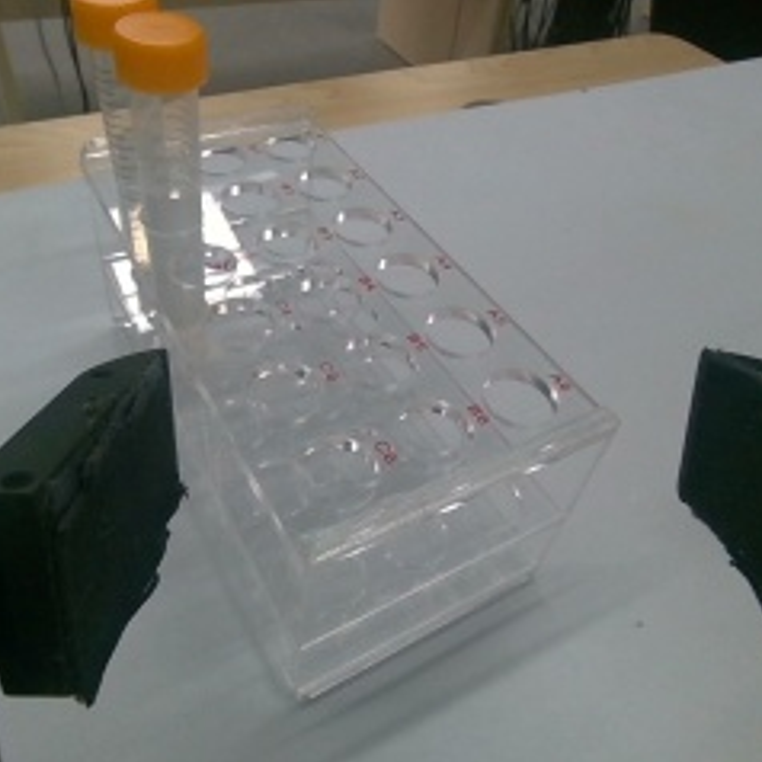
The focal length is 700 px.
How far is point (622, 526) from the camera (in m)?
0.222
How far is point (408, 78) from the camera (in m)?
0.485
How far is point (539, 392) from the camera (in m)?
0.162
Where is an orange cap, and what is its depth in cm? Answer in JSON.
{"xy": [158, 36], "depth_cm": 15.4}
